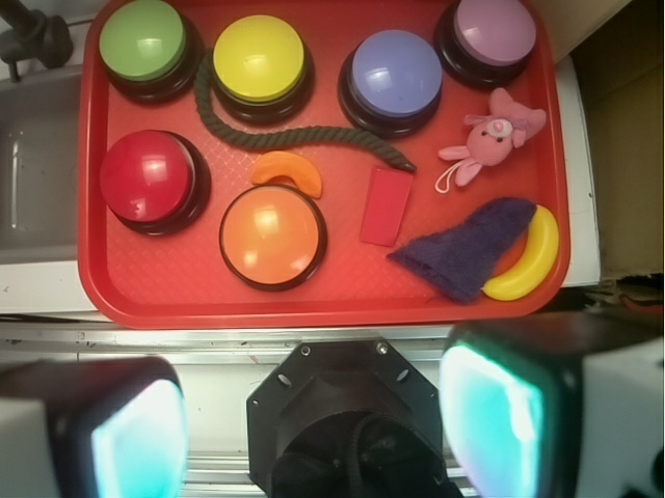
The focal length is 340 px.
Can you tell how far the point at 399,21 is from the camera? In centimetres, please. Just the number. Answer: 29.9
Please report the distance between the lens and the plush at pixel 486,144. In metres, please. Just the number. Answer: 0.268
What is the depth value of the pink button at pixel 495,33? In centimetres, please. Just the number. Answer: 26.6
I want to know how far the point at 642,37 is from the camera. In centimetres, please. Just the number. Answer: 24.8
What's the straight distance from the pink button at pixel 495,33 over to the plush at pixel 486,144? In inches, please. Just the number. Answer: 3.7
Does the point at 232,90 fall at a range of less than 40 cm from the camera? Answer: yes
